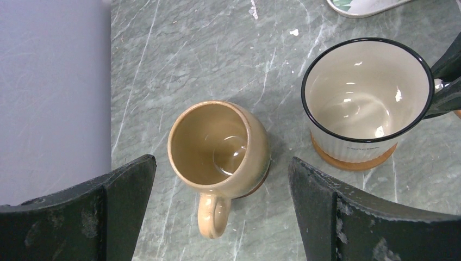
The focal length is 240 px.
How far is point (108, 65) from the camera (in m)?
0.442
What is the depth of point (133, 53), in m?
0.423
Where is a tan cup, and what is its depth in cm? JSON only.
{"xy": [217, 145], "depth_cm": 29.3}
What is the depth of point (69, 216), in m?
0.071
